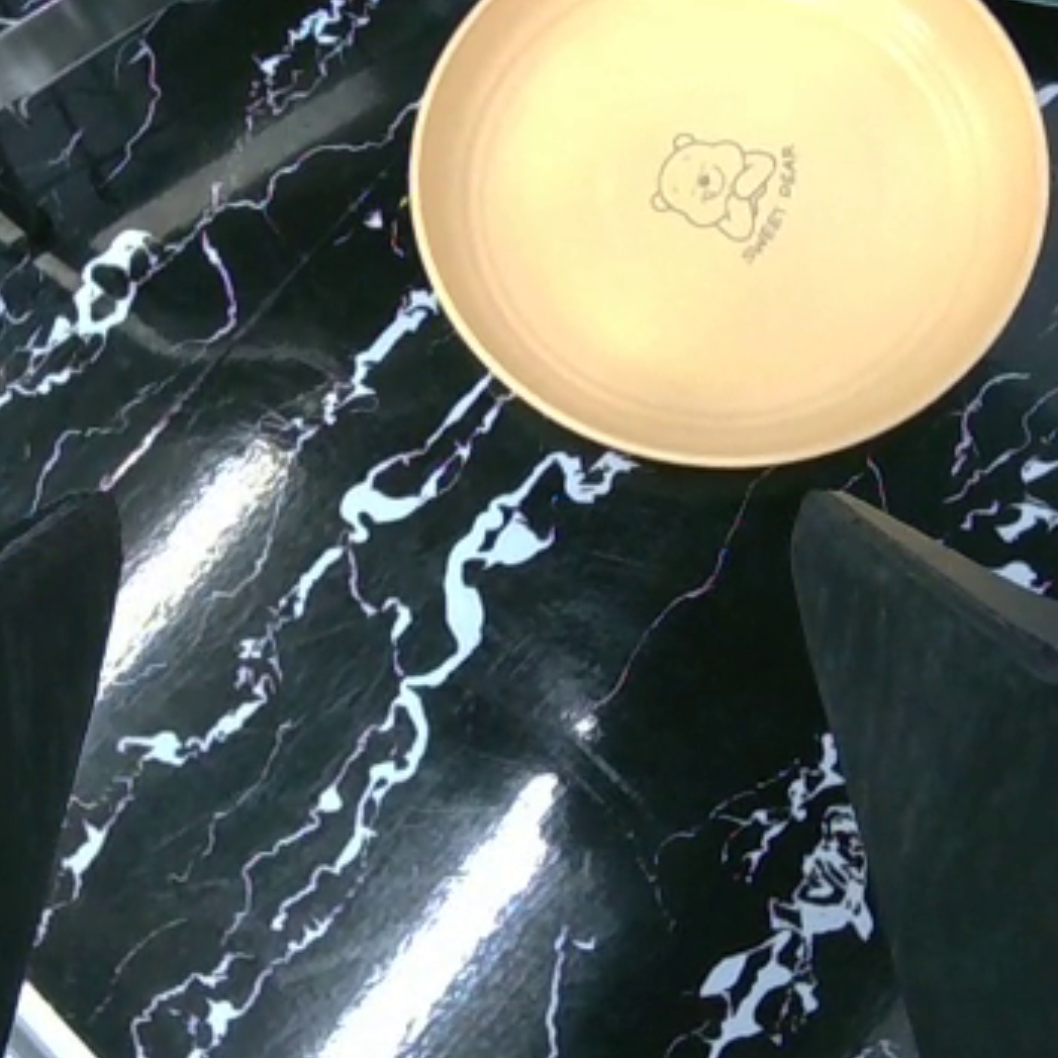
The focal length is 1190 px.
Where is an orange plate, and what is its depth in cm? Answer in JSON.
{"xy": [735, 174], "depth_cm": 39.9}
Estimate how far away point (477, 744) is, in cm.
36.5
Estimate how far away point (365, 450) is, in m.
0.396
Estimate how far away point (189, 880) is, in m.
0.365
